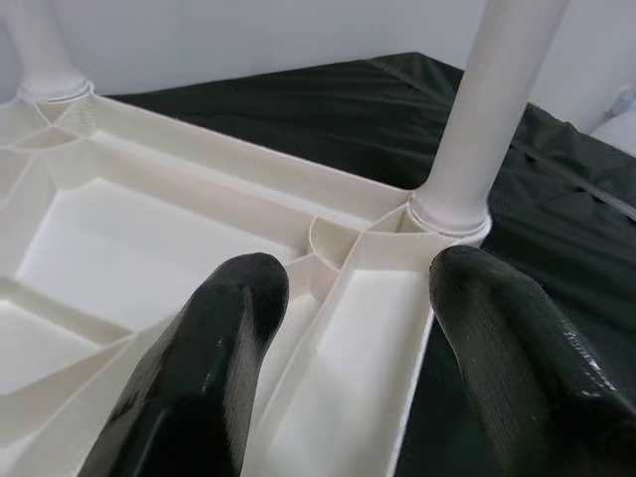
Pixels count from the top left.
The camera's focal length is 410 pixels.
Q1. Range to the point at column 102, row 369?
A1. ~6.2 in

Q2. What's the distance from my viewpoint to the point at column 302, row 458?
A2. ~5.8 in

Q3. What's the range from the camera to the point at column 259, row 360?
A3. ~3.1 in

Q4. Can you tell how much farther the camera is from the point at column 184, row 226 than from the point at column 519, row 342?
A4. ~6.8 in

